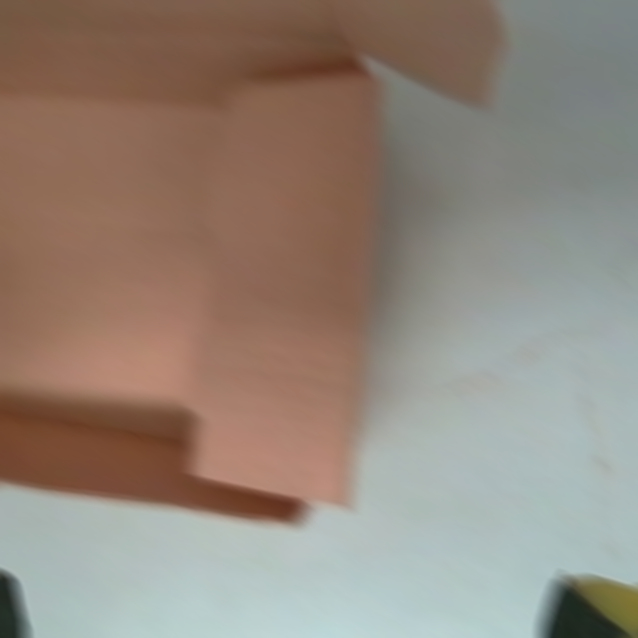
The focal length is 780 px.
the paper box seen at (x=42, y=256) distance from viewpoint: 9.4 inches
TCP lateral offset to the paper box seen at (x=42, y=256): 2.9 inches to the left
